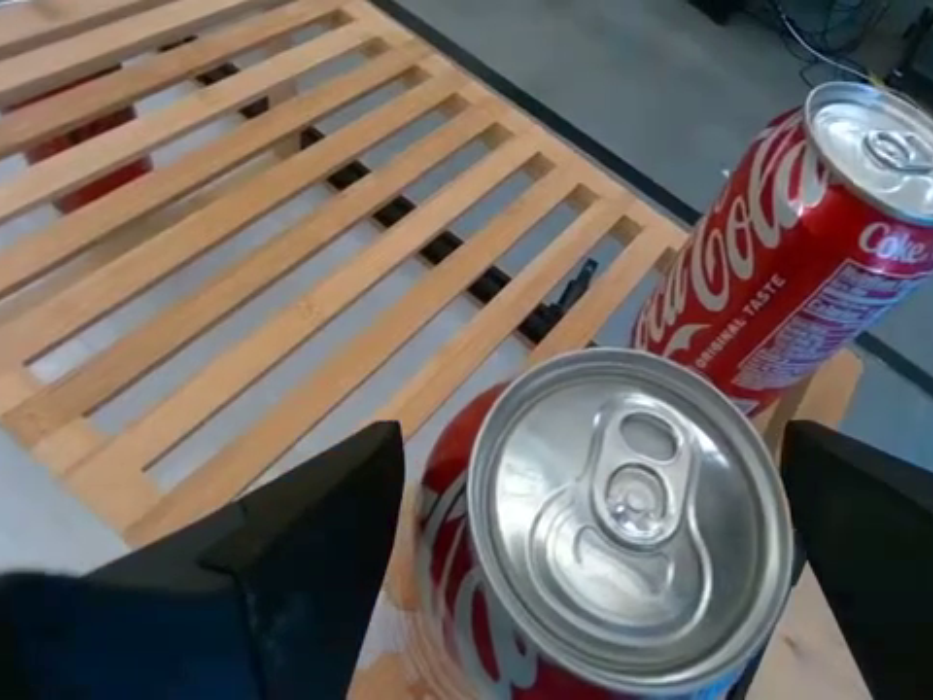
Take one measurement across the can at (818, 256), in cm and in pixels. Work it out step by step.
Physical size ≈ 5.9 cm
Endpoints: (721, 191), (891, 304)
Size in pixels = √((891 - 721)² + (304 - 191)²) = 204 px
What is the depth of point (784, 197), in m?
0.172
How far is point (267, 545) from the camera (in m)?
0.065
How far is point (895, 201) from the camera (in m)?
0.162
